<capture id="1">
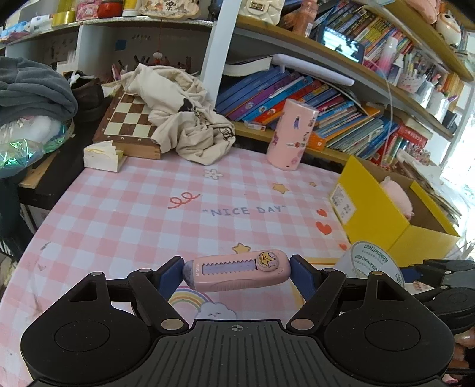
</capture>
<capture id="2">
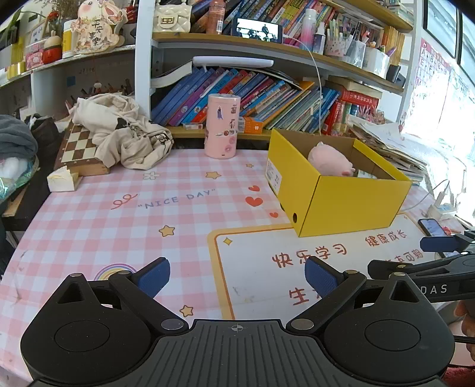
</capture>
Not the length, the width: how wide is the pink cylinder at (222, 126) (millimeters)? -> 82 millimetres
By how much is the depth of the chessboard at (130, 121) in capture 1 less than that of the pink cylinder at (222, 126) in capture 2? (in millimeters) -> 132 millimetres
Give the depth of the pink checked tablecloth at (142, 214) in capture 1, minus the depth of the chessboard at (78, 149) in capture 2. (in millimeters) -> -118 millimetres
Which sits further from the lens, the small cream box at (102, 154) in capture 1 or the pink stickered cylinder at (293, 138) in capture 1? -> the pink stickered cylinder
